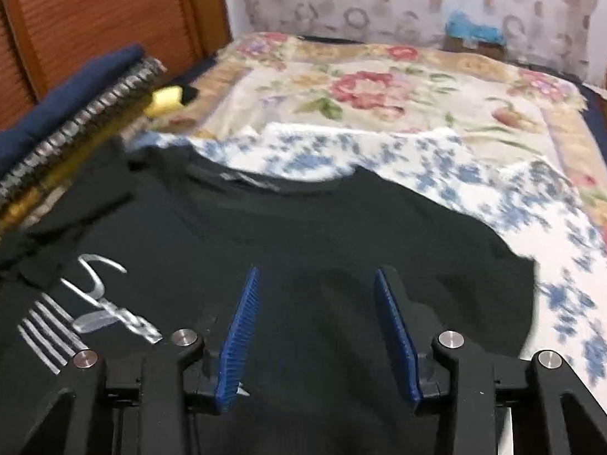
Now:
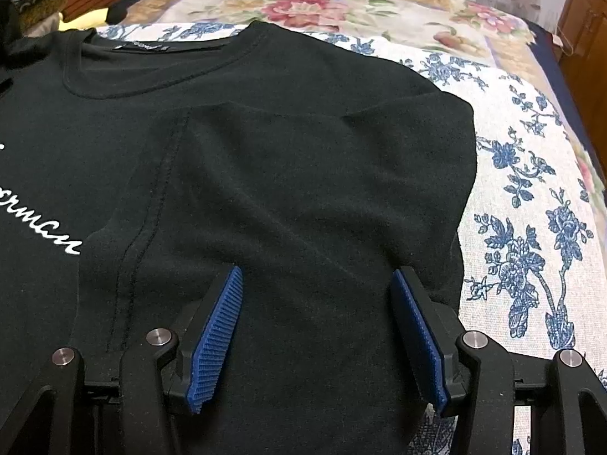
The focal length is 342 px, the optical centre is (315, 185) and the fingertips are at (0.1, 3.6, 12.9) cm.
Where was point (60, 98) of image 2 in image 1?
[174, 228]
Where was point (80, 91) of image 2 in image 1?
[196, 225]
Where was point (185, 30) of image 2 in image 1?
[287, 161]
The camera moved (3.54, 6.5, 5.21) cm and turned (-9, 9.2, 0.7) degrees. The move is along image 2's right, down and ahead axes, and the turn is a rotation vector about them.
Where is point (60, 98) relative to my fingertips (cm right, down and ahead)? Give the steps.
Match in image 1: (174, 228)
Lens distortion: too large to triangulate
Estimated depth: about 20.5 cm
Right of the camera: about -19.9 cm
Down from the camera: about -6.7 cm
From the fingertips = (right, down, depth) - fingertips = (-19.9, -6.7, 20.5) - (0.1, 3.6, 12.9) = (-20.0, -10.3, 7.6) cm
Between the fingers? no
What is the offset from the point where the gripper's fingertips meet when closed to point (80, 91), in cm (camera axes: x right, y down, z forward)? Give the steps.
Match in image 1: (196, 225)
Lens distortion: too large to triangulate
Estimated depth: about 20.8 cm
Right of the camera: about -17.9 cm
Down from the camera: about -7.2 cm
From the fingertips = (right, down, depth) - fingertips = (-17.9, -7.2, 20.8) - (0.1, 3.6, 12.9) = (-18.0, -10.8, 7.9) cm
Between the fingers? no
